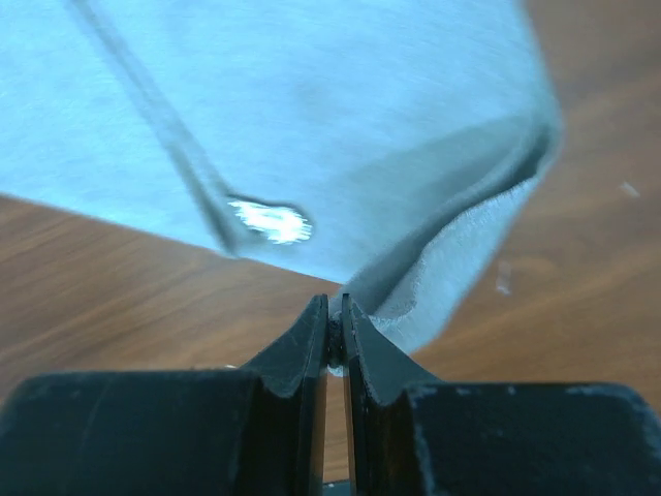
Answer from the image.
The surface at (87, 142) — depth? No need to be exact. ~233 mm.
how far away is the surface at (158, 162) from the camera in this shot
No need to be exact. ~236 mm.
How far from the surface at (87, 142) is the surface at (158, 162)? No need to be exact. ~43 mm.
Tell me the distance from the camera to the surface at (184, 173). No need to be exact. ~238 mm.
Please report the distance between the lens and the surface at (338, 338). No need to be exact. ~128 mm.
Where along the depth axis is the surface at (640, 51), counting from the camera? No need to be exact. ~190 mm.
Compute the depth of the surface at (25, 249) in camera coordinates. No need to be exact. ~282 mm.
